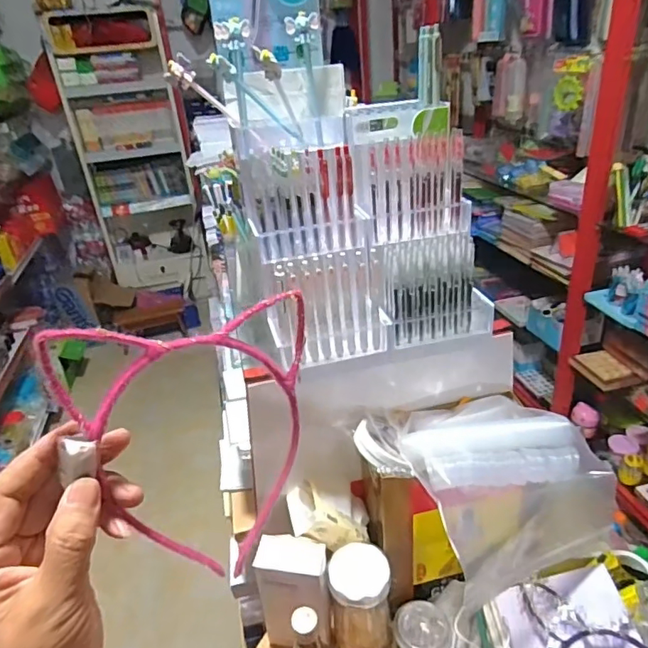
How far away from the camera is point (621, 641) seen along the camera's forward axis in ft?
2.05

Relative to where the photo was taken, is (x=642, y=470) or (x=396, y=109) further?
(x=642, y=470)

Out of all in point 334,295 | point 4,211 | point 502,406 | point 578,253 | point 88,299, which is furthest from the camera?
point 88,299

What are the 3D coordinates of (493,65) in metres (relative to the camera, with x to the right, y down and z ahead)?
(0.691, -1.053, 2.079)

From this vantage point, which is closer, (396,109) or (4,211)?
(396,109)

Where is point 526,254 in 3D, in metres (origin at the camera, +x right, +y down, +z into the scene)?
(0.719, -0.246, 1.808)

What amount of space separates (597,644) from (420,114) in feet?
2.35

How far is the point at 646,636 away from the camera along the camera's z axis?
62.2 cm

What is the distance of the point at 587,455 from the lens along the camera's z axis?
683 millimetres

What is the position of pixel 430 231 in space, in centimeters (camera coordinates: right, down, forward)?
(14.8, -12.9, 71.0)

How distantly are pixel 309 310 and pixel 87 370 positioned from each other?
91.34 inches

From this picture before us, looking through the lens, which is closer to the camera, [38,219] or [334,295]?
[334,295]

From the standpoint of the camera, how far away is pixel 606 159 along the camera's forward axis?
4.603ft

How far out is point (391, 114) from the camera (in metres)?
0.69

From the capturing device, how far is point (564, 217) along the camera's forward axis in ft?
5.51

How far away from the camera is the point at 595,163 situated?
4.656 feet

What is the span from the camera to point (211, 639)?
1.40m

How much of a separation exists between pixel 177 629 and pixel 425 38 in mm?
1545

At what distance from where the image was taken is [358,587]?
2.206ft

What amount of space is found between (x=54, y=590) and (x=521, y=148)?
7.337 feet

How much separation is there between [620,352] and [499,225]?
66.0 cm

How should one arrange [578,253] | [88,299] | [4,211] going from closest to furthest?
1. [578,253]
2. [4,211]
3. [88,299]

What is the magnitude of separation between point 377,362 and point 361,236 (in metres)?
0.20
